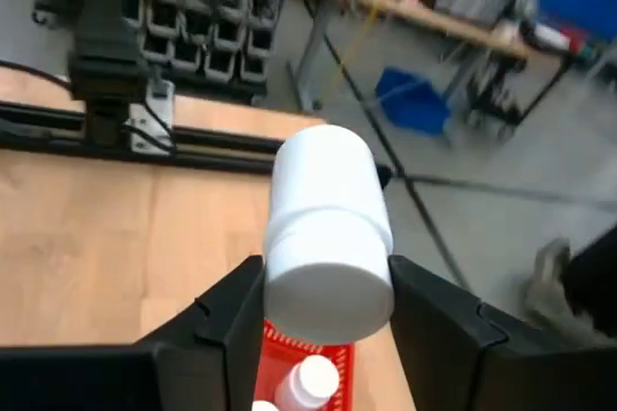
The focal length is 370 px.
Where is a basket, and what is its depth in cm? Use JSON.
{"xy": [283, 352], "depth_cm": 39.1}
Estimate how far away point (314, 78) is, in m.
2.806
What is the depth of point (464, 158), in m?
2.724
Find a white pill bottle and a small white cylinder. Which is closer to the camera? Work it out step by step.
White pill bottle: pixel (327, 247), depth: about 9.2 cm
Small white cylinder: pixel (306, 388), depth: about 30.1 cm
Comparison: 9.2 < 30.1
Answer: white pill bottle
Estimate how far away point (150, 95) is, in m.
0.523
